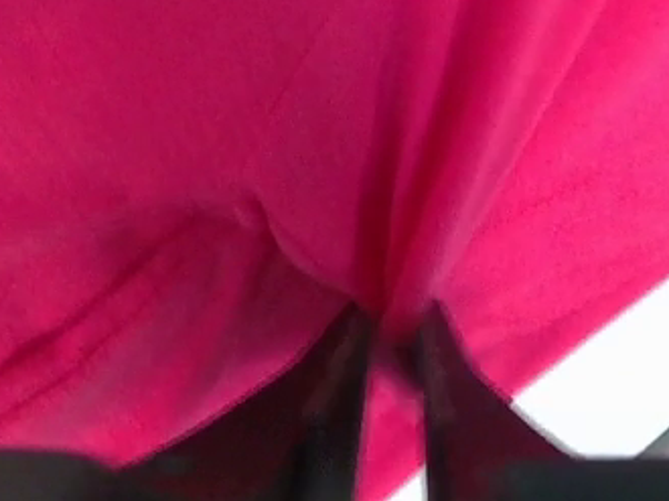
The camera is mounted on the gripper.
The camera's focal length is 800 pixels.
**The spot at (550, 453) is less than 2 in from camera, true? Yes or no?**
No.

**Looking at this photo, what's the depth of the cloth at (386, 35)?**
4.9 in.

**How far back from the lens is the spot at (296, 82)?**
4.9 in.

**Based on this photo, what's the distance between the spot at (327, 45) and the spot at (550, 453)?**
2.8 in.

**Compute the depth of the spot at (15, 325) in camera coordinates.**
5.1 in.

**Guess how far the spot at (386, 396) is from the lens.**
6.4 in.

